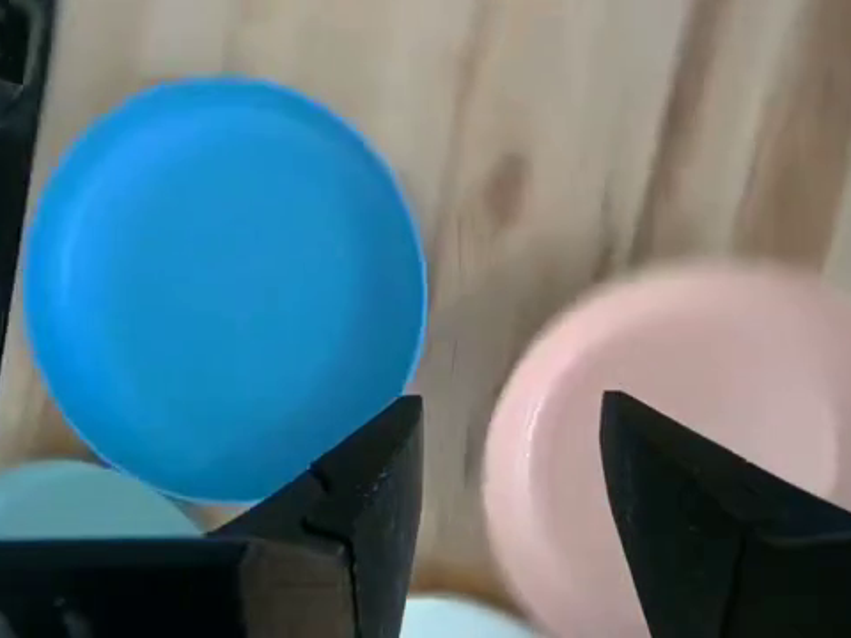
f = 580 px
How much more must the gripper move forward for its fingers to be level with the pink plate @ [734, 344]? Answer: 144 mm.
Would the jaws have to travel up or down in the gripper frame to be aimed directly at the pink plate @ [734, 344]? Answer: Down.
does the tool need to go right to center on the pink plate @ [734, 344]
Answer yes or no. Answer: Yes.
